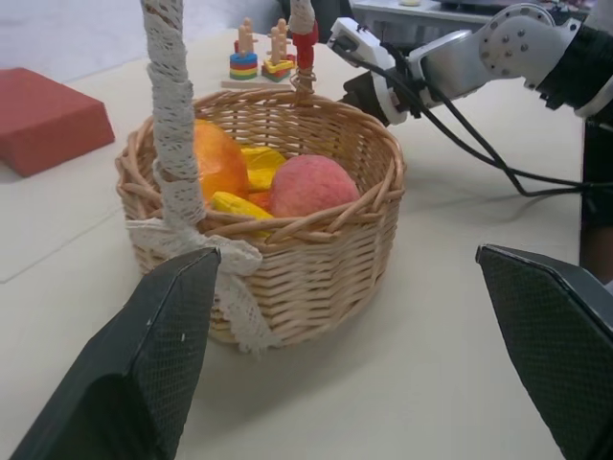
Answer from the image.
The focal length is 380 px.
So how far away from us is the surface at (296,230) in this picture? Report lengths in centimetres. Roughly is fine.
Somewhere near 18 centimeters.
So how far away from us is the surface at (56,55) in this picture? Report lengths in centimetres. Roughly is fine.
Somewhere near 61 centimeters.
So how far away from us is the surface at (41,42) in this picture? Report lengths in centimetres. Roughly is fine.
Somewhere near 59 centimeters.
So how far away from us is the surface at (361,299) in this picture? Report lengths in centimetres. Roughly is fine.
Somewhere near 24 centimeters.
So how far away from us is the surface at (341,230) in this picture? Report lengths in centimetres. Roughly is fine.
Somewhere near 19 centimeters.
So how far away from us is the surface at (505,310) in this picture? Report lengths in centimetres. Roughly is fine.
Somewhere near 9 centimeters.
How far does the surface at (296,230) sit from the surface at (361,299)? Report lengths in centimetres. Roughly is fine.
That's roughly 8 centimeters.
